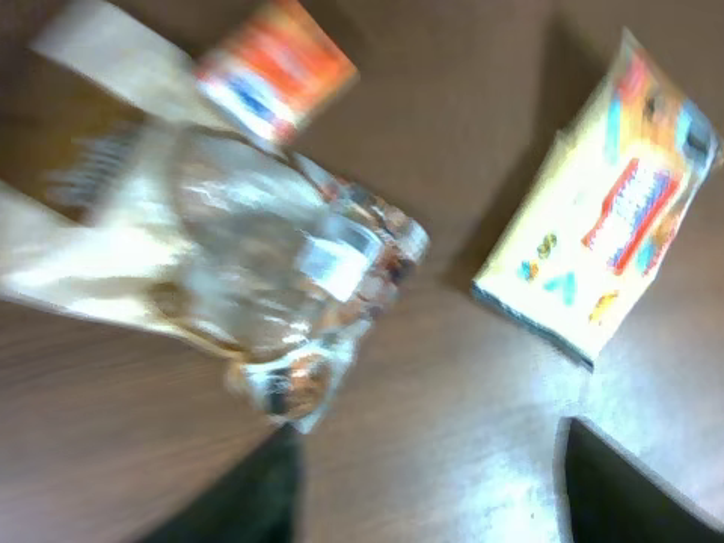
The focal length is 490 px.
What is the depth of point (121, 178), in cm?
24.8
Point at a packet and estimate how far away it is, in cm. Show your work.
Pixel: (569, 272)
Edges: (535, 326), (677, 89)
Apparent span = sqrt((677 - 535)**2 + (326 - 89)**2) = 276 px
True span ~ 20.0 cm
Depth = focal length * true span / apparent span = 490 * 20.0 / 276 = 35.5 cm
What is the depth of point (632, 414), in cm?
43.2
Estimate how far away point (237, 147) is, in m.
0.286
